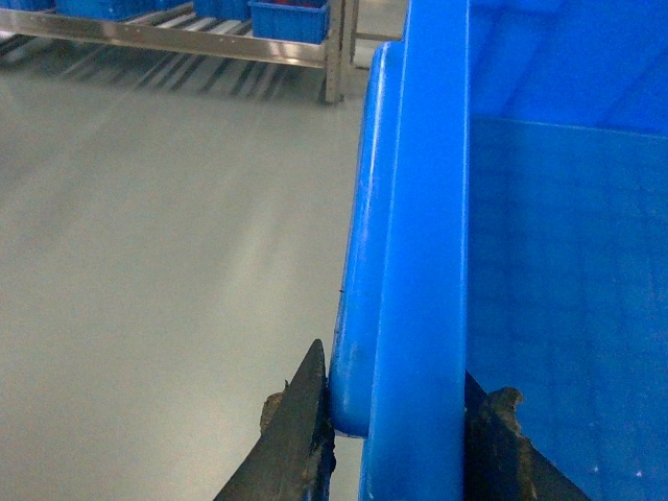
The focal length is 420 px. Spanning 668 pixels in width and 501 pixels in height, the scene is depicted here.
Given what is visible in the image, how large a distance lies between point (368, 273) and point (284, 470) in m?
0.04

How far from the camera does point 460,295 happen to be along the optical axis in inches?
2.93

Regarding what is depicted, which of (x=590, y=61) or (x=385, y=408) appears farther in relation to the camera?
(x=590, y=61)

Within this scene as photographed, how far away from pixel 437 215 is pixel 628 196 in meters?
0.25

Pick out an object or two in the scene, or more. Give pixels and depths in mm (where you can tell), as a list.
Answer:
- grey floor [158,262]
- big blue crate [418,231]: 78 mm
- steel shelf [210,43]

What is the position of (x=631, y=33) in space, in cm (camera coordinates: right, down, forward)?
(15.2, -11.9, 22.0)

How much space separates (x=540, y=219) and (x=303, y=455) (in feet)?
0.79

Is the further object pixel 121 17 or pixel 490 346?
pixel 121 17

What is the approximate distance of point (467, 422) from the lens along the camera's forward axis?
2.76 inches

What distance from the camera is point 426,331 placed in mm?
73

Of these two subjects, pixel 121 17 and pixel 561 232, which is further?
pixel 121 17

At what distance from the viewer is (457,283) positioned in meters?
0.07

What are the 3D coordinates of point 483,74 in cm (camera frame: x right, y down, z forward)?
(8.4, -11.1, 24.9)

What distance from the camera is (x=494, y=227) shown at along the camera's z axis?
0.26 metres

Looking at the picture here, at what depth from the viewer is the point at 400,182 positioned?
0.270 ft

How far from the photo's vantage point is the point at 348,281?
8.4 cm

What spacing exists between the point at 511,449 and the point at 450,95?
0.225ft

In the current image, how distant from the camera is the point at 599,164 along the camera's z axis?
0.900 feet
